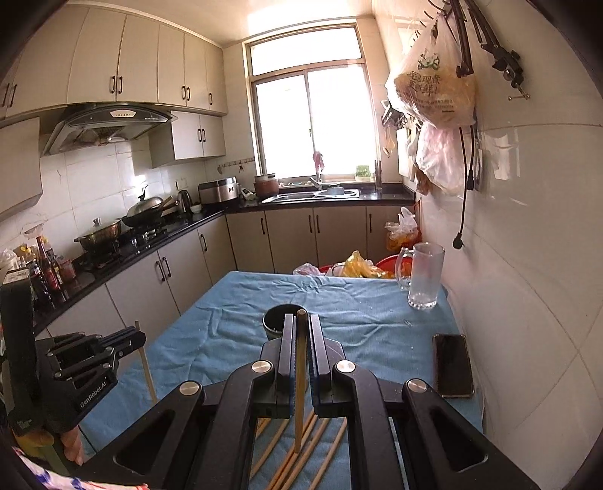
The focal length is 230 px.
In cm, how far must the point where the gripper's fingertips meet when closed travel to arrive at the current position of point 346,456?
26.7

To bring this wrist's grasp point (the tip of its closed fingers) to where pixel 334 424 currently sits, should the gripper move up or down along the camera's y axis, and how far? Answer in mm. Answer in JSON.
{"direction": "down", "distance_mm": 215}

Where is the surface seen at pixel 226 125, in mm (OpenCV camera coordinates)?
(-725, -1374, 1990)

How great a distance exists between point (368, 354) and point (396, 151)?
5.734 feet

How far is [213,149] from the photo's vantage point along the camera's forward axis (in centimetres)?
191.6

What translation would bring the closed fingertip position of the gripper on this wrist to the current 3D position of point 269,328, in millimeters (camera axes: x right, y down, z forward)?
(-48, 77, 243)

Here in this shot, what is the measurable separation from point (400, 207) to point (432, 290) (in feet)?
3.482

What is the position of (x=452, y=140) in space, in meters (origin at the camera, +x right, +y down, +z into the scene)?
(0.482, -0.372, 0.527)

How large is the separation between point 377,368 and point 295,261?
144.9 centimetres

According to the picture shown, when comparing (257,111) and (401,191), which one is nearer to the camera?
(401,191)

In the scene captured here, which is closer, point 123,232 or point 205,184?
point 123,232

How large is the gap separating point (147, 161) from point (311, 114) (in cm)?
152.0

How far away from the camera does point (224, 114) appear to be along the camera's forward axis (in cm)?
189.8

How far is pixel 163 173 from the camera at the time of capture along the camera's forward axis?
5.583 feet

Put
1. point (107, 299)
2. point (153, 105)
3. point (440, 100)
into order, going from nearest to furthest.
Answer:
1. point (440, 100)
2. point (107, 299)
3. point (153, 105)

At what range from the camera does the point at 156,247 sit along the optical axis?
113.4 cm

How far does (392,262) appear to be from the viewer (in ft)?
3.382

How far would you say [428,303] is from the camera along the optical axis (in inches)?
19.93

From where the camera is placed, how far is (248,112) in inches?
74.39

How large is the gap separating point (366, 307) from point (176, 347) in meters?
0.477

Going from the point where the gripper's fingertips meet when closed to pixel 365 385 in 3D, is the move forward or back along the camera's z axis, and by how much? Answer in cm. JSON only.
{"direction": "back", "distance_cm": 6.7}

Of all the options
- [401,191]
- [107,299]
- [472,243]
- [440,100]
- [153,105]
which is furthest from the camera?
[401,191]

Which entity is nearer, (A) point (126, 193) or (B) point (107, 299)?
(B) point (107, 299)

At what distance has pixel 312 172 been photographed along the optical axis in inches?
83.00

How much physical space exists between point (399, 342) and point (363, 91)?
2124mm

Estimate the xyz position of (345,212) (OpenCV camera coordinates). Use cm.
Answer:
(32.6, -32.5, 152.4)

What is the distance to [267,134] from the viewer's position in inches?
80.87
